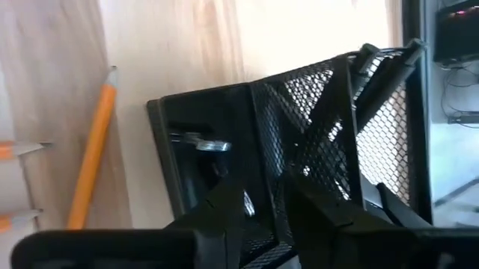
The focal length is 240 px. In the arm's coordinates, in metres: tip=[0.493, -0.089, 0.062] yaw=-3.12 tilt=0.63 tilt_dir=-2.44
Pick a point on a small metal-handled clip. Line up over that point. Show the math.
Small metal-handled clip: at (203, 144)
Going straight down, the gripper lands at: (216, 164)
Error right in the image ~ -0.009 m
Error up in the image ~ 0.013 m
Image right, in the arm's axes = (cos(yaw), sin(yaw)) = (cos(-3.12), sin(-3.12)) = (-1.000, -0.022)
Image up, in the arm's axes = (-sin(yaw), cos(yaw)) = (0.022, -1.000)
Move = error right * image right + error up * image up = -0.009 * (-1.000, -0.022) + 0.013 * (0.022, -1.000) = (0.009, -0.013) m
Target = tip + move = (0.493, -0.089) + (0.009, -0.013) = (0.502, -0.102) m
Distance to move = sqrt(0.009**2 + (-0.013)**2) = 0.016 m
Lined up before moving (within 0.02 m)? 0.016 < 0.02, so yes
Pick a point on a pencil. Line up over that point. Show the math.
Pencil: at (93, 146)
Going straight down, the gripper lands at: (216, 164)
Error right in the image ~ -0.069 m
Error up in the image ~ 0.012 m
Image right, in the arm's axes = (cos(yaw), sin(yaw)) = (cos(-3.12), sin(-3.12)) = (-1.000, -0.022)
Image up, in the arm's axes = (-sin(yaw), cos(yaw)) = (0.022, -1.000)
Move = error right * image right + error up * image up = -0.069 * (-1.000, -0.022) + 0.012 * (0.022, -1.000) = (0.069, -0.010) m
Target = tip + move = (0.493, -0.089) + (0.069, -0.010) = (0.562, -0.099) m
Distance to move = sqrt(0.069**2 + (-0.010)**2) = 0.070 m
Lined up before moving (within 0.02 m)? 0.070 >= 0.02, so no
